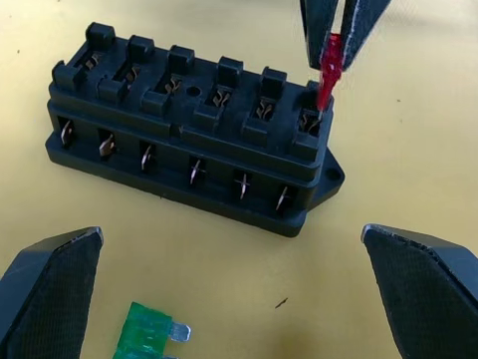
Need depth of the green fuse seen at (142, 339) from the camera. 10.6 cm
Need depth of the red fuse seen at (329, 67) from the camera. 10.2 cm
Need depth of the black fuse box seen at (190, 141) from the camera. 12.7 cm
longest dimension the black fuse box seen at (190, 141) 10.5 cm
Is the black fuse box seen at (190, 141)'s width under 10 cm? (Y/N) Y
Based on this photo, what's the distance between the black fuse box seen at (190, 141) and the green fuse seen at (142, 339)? 6.1 cm
